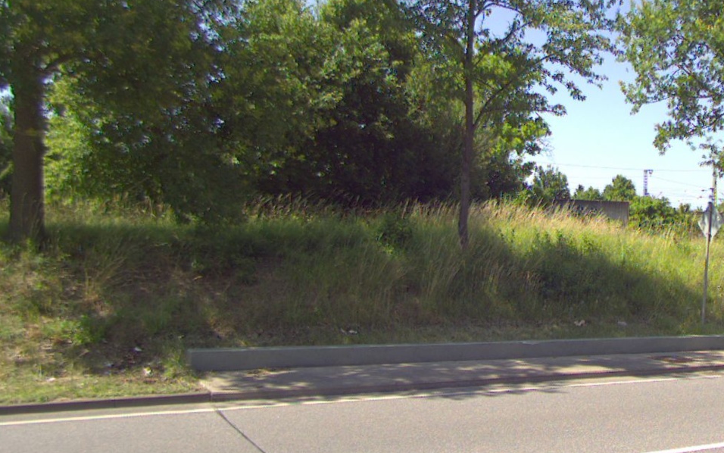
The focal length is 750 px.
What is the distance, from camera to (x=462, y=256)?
15.6 metres

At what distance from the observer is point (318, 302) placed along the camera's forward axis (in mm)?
13737

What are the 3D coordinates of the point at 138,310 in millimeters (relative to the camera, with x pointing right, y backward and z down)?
(-3413, -12520, 1289)

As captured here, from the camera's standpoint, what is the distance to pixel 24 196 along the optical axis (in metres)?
14.3

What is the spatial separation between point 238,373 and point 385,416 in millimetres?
2713

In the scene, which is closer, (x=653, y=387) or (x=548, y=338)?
(x=653, y=387)

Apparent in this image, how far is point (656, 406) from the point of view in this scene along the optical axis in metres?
8.27

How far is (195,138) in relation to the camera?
13494 mm

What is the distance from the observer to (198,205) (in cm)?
1332

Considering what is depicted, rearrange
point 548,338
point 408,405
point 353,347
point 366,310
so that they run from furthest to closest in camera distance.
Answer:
point 366,310
point 548,338
point 353,347
point 408,405

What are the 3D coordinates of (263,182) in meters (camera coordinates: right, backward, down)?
(-3.21, -26.58, -1.39)

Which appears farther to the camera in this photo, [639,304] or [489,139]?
[489,139]

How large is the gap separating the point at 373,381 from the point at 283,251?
630cm

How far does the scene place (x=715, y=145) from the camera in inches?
809

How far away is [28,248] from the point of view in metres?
14.0

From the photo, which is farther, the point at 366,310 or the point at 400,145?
the point at 400,145

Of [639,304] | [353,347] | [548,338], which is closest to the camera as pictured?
[353,347]

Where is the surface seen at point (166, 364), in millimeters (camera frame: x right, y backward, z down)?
(-2441, -10110, 1718)

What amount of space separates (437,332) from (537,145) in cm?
2496

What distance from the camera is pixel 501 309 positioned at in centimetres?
1452

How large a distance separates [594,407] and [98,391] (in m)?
5.60

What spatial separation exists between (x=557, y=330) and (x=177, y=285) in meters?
6.90

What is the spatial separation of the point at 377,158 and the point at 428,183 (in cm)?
258
